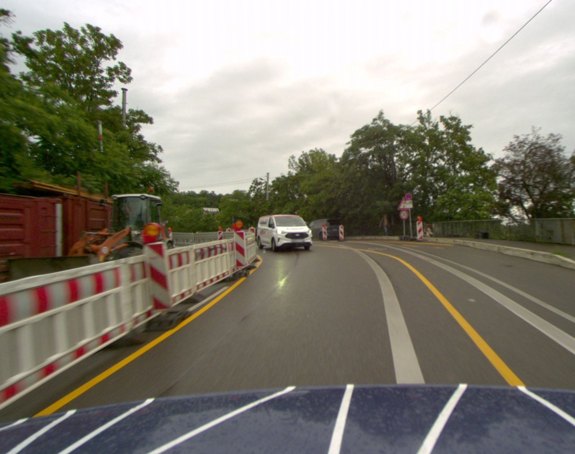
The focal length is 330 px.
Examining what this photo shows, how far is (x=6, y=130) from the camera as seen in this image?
10.6m

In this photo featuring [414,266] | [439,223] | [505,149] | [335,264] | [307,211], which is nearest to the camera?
[414,266]

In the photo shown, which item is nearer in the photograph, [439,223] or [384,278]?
[384,278]

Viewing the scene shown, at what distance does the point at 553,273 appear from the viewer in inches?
284

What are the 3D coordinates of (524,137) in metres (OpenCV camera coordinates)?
(10.86, -4.08, 13.36)

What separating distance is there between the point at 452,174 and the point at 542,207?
1404 cm

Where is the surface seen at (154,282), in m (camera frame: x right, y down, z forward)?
(-1.84, 0.80, 5.37)

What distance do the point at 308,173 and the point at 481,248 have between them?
125 ft

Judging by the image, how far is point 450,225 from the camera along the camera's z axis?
21921 millimetres

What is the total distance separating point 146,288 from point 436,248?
41.1 feet

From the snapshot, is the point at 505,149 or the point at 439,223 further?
the point at 439,223

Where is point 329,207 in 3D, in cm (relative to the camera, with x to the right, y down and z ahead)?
(466, -201, 3430)

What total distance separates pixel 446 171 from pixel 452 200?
336cm

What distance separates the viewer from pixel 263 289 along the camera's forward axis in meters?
8.53

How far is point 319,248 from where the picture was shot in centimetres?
1894

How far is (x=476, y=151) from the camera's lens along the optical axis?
22.8 m

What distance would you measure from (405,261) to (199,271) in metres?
6.97

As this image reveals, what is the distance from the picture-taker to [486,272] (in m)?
7.96

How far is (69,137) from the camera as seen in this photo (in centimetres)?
1455

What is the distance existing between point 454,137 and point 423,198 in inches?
223

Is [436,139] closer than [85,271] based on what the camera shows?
No

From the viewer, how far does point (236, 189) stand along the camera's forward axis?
158 ft

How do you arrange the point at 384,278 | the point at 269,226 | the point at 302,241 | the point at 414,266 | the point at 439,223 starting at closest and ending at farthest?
the point at 384,278
the point at 414,266
the point at 302,241
the point at 269,226
the point at 439,223
